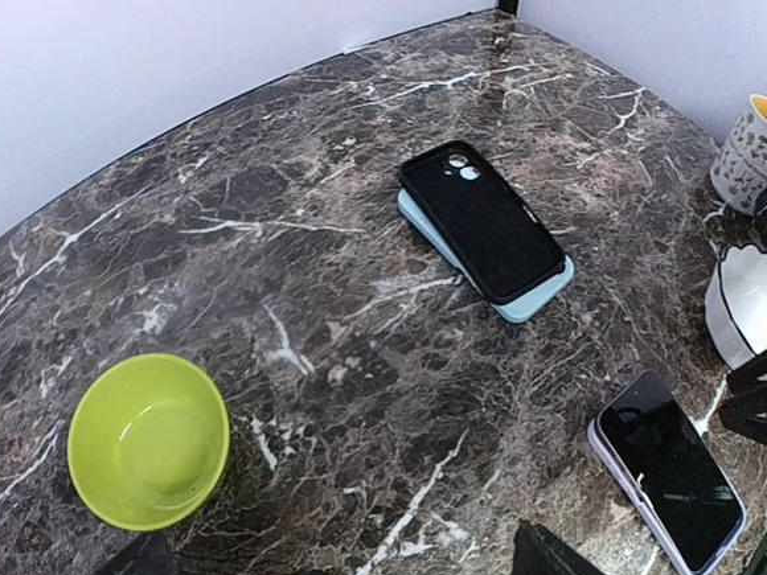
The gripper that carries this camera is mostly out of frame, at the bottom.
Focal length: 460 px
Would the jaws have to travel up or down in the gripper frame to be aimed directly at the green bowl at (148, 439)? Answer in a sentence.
In gripper coordinates, pointing straight at the green bowl at (148, 439) requires the gripper to move down.
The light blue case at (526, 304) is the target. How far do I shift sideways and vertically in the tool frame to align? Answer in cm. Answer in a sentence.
The in-plane displacement from the gripper axis to the light blue case at (526, 304) amounts to 14.1 cm to the right and 3.2 cm down.
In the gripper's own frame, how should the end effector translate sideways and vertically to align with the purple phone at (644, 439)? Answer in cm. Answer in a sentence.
In the tool frame, pointing the fingers straight at the purple phone at (644, 439) calls for a shift of 20.9 cm to the right and 9.0 cm down.
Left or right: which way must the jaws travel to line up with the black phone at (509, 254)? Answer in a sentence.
The black phone at (509, 254) lies to the gripper's right.
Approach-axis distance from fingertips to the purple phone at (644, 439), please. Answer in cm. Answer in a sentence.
In the gripper's forward direction, the gap from the tips to the purple phone at (644, 439) measures 13.6 cm.
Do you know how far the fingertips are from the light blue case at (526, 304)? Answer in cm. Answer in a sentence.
Measured at the fingertips, my distance to the light blue case is 27.5 cm.
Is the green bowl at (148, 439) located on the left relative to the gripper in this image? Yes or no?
Yes.
